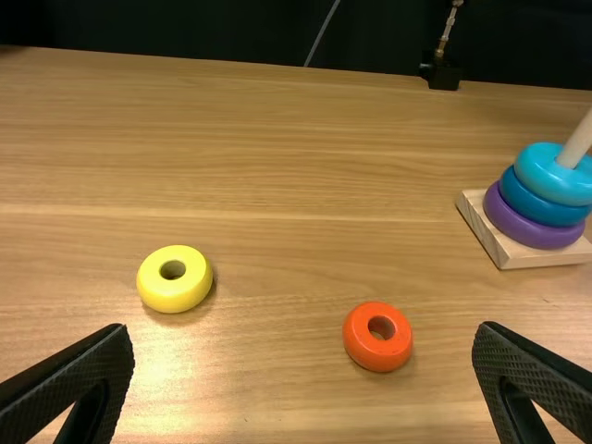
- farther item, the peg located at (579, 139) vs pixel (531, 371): The peg located at (579, 139)
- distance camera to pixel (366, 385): 21.2 centimeters
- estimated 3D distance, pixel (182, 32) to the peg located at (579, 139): 52.9 centimeters
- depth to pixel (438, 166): 39.7 centimeters
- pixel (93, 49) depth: 54.7 centimeters
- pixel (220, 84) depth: 49.5 centimeters
